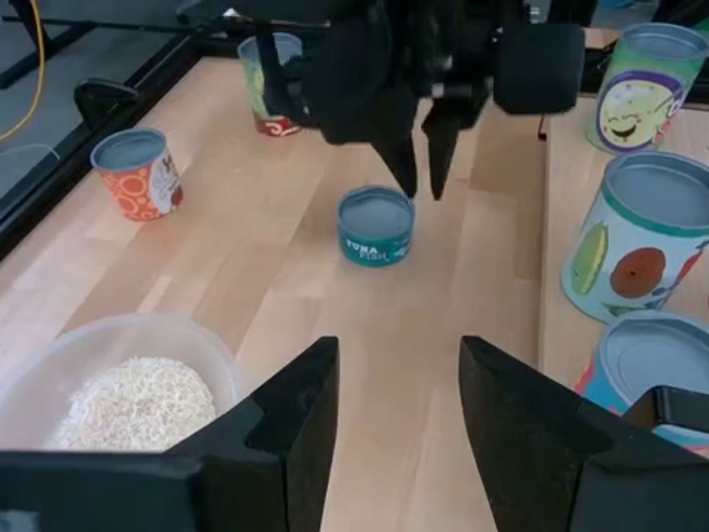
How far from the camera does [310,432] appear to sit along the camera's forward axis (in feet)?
0.23

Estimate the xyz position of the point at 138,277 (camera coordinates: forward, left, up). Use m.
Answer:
(0.398, 0.181, -0.009)

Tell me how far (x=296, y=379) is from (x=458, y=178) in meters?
0.41

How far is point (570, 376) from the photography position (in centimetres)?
27.8

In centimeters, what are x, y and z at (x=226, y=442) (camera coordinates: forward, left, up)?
(6.0, 1.6, -2.2)

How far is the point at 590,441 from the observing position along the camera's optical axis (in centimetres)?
6.1

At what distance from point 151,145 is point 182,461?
444mm

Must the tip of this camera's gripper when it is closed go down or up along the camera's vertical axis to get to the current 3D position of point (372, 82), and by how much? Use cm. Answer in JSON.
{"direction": "up", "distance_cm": 10.0}

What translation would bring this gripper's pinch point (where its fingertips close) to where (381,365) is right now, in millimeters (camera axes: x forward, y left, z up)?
(226, -9, -50)

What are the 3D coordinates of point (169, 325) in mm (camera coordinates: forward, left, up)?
(310, 121, -39)

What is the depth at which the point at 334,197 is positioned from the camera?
17.91 inches

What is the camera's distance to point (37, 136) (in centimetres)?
203.2

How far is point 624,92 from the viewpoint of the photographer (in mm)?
374

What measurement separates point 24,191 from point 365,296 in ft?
1.11

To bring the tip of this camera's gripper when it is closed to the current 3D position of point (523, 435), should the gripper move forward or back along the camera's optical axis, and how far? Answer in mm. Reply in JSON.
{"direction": "back", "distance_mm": 36}

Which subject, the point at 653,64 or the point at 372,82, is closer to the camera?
the point at 372,82

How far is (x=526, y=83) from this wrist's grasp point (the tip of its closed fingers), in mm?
182

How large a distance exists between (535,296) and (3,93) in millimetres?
2777

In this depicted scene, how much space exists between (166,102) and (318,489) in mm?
595

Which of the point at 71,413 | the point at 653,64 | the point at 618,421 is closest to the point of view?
the point at 618,421

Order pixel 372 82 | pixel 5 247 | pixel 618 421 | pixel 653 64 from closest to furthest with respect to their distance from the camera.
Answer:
pixel 618 421 → pixel 372 82 → pixel 653 64 → pixel 5 247

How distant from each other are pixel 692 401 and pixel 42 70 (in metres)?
2.89

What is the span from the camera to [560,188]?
386mm

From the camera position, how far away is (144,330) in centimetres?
31.3

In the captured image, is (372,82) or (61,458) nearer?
(61,458)

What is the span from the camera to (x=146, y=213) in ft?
1.42
